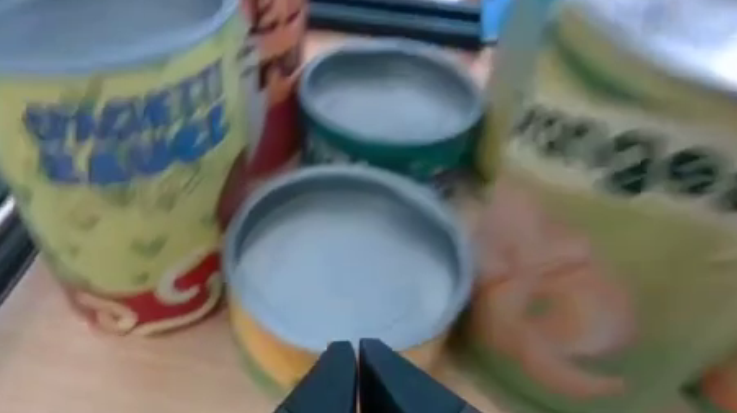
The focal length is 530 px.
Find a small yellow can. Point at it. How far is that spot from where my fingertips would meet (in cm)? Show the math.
Where the fingertips would meet: at (355, 364), depth ≈ 11.0 cm
Small yellow can: at (345, 275), depth ≈ 13.9 cm
Forward = object depth - fingertip depth = 13.9 - 11.0 = 2.9 cm
Right of the fingertips ≈ 0.0 cm
Down from the fingertips ≈ -1.8 cm
Total distance = sqrt(forward^2 + right^2 + down^2) = sqrt(2.9^2 + 0.0^2 + (-1.8)^2) = 3.4 cm
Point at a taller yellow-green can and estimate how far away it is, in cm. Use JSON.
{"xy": [97, 136], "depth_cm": 10.0}
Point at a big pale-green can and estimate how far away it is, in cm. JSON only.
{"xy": [644, 217], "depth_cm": 8.9}
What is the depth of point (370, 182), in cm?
14.9
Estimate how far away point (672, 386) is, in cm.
12.3
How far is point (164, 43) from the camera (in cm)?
9.4
